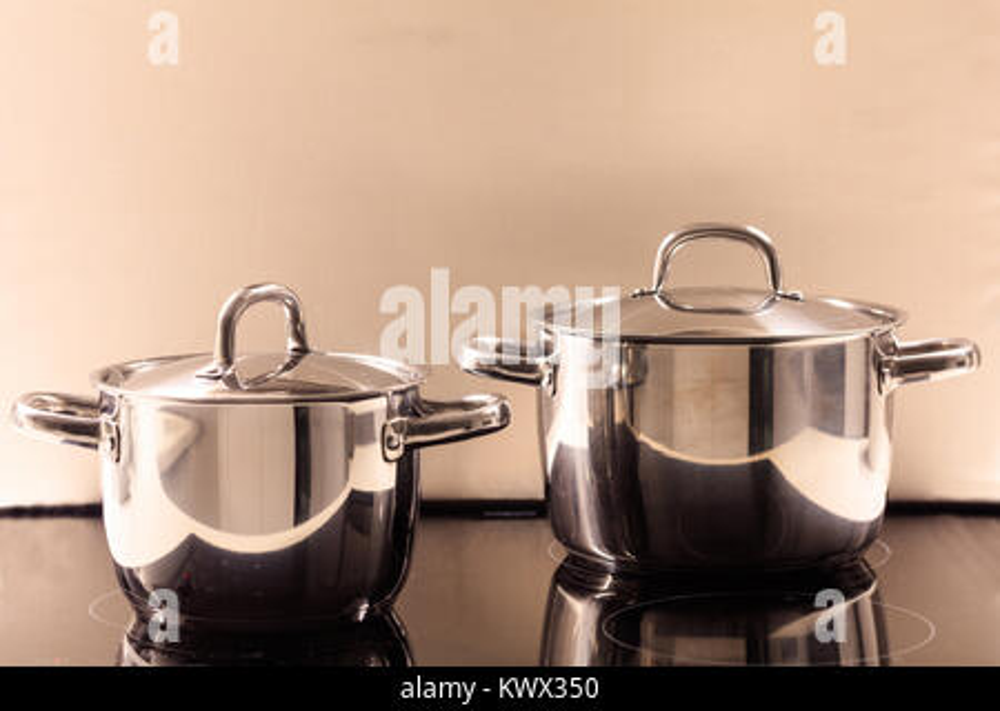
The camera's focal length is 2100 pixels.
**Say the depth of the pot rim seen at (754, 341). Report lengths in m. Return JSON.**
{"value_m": 1.334}

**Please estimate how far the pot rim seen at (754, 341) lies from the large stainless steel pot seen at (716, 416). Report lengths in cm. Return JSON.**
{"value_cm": 5.5}

